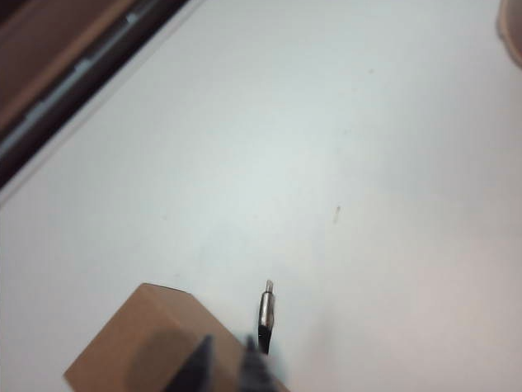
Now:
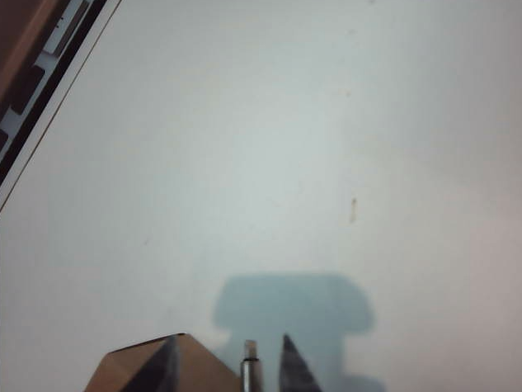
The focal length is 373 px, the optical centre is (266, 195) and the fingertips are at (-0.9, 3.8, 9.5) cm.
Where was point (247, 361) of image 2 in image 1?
[267, 293]
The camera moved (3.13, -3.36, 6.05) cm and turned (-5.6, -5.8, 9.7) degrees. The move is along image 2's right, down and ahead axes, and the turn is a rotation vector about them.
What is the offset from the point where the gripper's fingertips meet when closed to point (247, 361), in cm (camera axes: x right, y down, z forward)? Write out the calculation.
Match in image 1: (267, 293)
Lens distortion: small
Corrected for the turn = (267, 293) rotated by (5.6, 5.8, -9.7) degrees = (318, 251)
Disparity in y = 251 - 361 = -110 px
Pixels from centre = 251 - 195 = 56 px
Depth = (focal length * move down - pixels from centre * move ahead) / disparity = (373 * (-3.36) - 56 * 6.05) / (-110) = (-1253.28 - 338.8) / (-110) = -1592.08 / (-110) = 14.5 cm
Right of the camera = (x - centre x) * depth / focal length = (247 - 266) * 14.5 / 373 = -0.7 cm
Down from the camera = (y - centre y) * depth / focal length = (361 - 195) * 14.5 / 373 = 6.5 cm
Offset = (right, down, depth) - fingertips = (-0.7, 6.5, 14.5) - (-0.9, 3.8, 9.5) = (0.2, 2.7, 5.0) cm
Between the fingers? no
